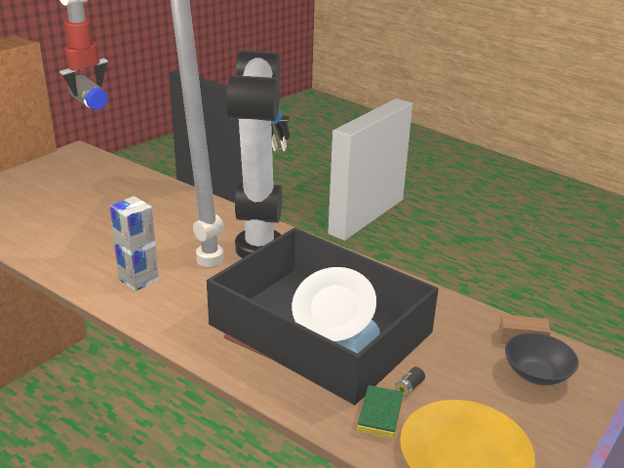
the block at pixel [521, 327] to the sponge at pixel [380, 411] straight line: 0.41 metres
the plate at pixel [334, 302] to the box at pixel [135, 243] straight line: 0.49 metres
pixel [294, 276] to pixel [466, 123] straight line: 2.98 metres
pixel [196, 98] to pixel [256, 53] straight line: 0.36 metres
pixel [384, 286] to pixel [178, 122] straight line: 1.50 metres
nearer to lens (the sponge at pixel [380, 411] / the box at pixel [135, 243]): the sponge
